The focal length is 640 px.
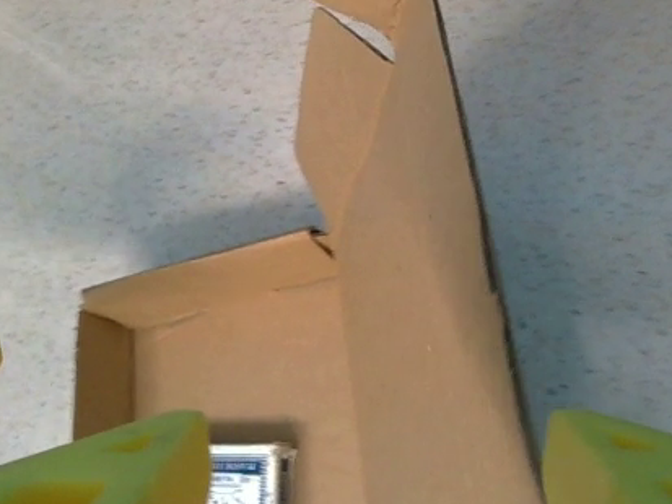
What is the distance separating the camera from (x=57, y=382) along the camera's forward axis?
0.452 m

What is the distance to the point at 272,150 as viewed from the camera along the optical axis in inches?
16.88

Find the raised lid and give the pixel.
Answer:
(414, 298)

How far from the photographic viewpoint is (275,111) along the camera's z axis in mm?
437

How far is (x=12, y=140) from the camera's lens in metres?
0.543

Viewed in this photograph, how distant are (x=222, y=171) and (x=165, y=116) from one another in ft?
0.253

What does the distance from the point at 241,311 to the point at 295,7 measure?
22.2 centimetres

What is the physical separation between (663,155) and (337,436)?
23.2cm

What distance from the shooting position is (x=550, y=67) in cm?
36.3

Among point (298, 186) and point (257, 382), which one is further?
point (298, 186)

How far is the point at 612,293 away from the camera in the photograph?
0.319 metres

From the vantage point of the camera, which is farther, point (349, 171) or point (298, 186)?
point (298, 186)

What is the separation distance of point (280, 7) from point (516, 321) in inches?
11.19

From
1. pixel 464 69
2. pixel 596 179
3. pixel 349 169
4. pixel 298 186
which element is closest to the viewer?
pixel 349 169

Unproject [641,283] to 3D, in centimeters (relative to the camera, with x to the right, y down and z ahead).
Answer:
(15.4, 1.6, 31.5)

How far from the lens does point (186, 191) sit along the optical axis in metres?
0.450

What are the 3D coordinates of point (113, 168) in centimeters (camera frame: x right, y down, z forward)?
(-16.8, -6.4, 48.5)

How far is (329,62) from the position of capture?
0.781 ft
